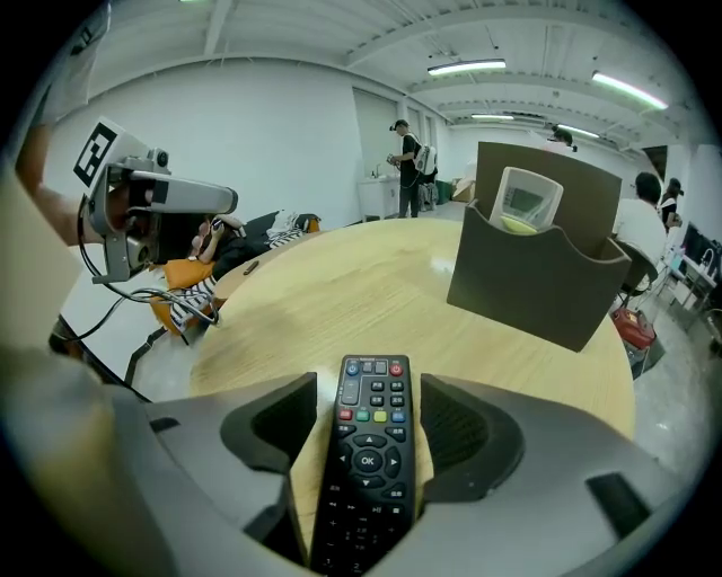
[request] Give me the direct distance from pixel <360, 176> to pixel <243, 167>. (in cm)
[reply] Roughly 187.7 cm in a straight line.
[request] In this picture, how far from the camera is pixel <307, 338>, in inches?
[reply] Looks like 6.6 in.
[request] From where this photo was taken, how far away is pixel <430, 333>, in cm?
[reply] Around 15.4 cm.
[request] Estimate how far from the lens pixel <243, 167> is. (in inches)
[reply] Somewhere near 58.4 in.
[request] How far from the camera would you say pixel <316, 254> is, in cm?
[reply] That's 33.1 cm.
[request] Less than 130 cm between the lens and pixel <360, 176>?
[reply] nope
